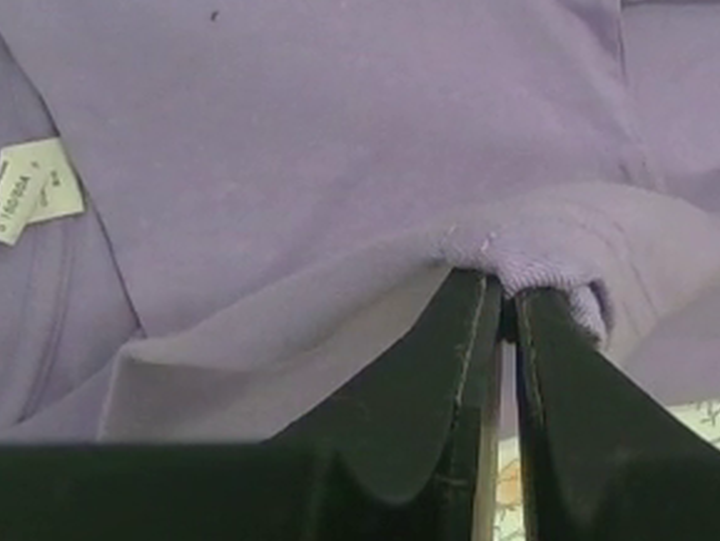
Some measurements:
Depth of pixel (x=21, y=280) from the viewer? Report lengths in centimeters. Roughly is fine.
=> 32 cm
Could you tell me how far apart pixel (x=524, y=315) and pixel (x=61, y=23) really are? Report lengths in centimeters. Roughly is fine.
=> 24 cm
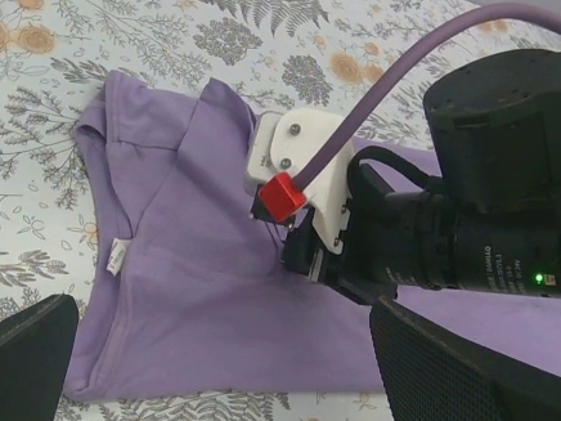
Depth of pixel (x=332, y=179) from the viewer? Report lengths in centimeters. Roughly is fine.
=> 28 cm
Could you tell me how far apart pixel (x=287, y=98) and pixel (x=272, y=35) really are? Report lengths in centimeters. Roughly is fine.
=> 8 cm
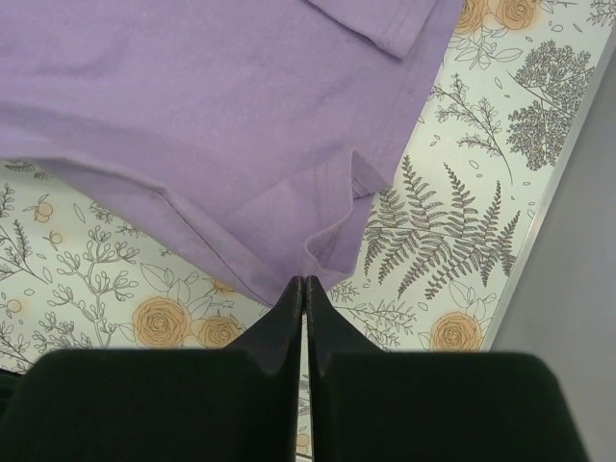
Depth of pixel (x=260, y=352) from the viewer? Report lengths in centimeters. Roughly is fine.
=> 8 cm
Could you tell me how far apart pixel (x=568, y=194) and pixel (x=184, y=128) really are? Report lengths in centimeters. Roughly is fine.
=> 28 cm
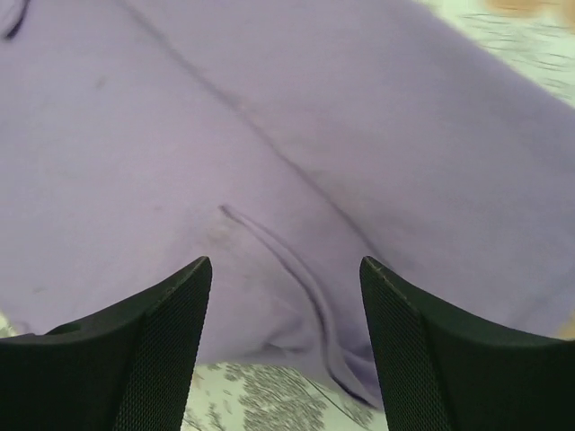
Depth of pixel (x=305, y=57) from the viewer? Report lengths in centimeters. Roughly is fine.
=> 22 cm
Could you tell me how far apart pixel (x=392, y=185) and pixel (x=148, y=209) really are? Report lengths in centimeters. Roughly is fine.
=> 17 cm
